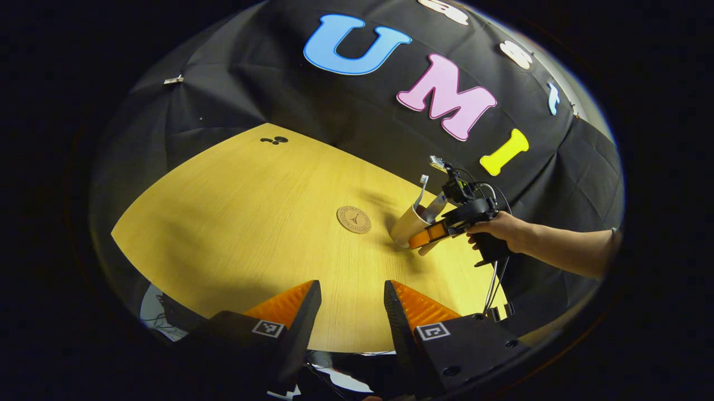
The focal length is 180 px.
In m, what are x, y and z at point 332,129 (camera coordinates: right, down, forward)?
(-0.100, -0.341, 0.643)

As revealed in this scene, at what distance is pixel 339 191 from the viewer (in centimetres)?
49.2

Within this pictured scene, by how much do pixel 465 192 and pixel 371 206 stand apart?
10.37 inches

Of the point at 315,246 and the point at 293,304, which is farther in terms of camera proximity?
the point at 315,246

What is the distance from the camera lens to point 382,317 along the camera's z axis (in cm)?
24.9

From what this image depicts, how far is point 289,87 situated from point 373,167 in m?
0.505

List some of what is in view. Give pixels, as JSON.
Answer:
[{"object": "forearm", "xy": [569, 254]}]

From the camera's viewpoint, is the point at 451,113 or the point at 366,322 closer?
the point at 366,322

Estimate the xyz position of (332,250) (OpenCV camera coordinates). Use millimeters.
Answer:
(-47, 97, 326)

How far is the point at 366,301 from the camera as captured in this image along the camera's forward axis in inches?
10.48

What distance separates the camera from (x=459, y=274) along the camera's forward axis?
17.21 inches

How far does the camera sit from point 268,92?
1.566ft

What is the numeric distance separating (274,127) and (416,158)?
61.6 cm

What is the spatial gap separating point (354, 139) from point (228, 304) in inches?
27.58

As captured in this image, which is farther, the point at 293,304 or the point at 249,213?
the point at 249,213

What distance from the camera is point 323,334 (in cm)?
18.6

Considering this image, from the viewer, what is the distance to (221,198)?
0.281 metres

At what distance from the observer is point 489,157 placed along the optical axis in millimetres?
644
